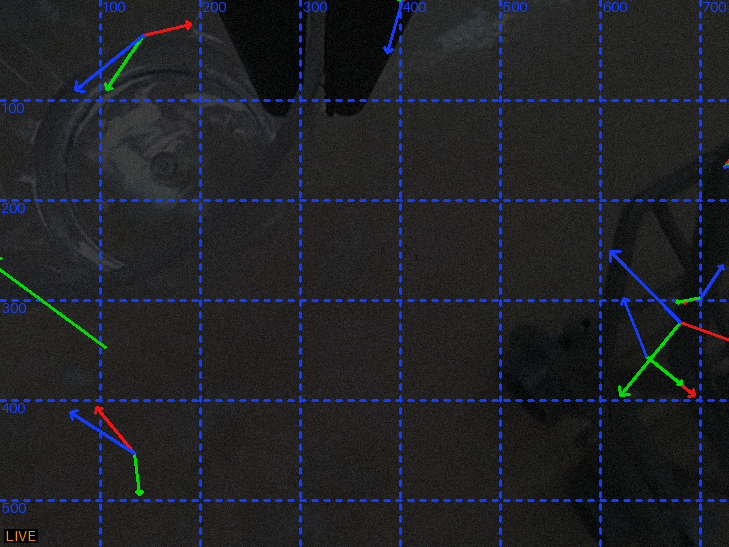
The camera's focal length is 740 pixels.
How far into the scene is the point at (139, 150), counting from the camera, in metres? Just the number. 0.153
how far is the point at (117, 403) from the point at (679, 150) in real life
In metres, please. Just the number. 0.217
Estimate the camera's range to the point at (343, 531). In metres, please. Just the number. 0.250
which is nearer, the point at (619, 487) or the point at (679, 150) point at (619, 487)
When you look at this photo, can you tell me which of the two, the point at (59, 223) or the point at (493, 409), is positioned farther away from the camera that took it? point at (493, 409)
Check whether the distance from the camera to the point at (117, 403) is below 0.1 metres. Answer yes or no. no
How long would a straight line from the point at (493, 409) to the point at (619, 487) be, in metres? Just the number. 0.049
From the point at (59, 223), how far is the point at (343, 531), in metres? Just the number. 0.152
